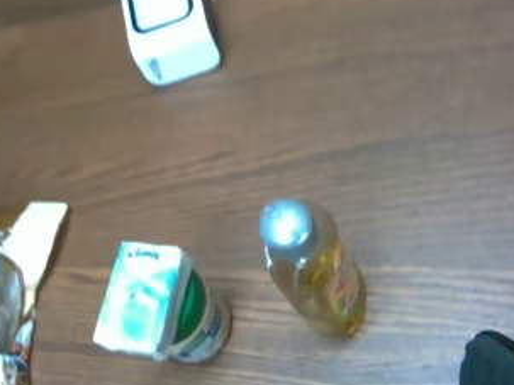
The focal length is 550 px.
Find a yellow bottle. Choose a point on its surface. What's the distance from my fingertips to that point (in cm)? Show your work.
Where the fingertips would meet: pixel (198, 357), depth ≈ 9.5 cm
Yellow bottle: pixel (316, 275), depth ≈ 33.2 cm
Ahead = object depth - fingertip depth = 33.2 - 9.5 = 23.7 cm
Right of the fingertips ≈ 7.0 cm
Down from the fingertips ≈ 3.8 cm
Distance = √(ahead² + right² + down²) = √(23.7² + 7.0² + 3.8²) = 25.0 cm
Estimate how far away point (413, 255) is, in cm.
43.0
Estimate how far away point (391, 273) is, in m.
0.430
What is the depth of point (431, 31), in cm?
52.5
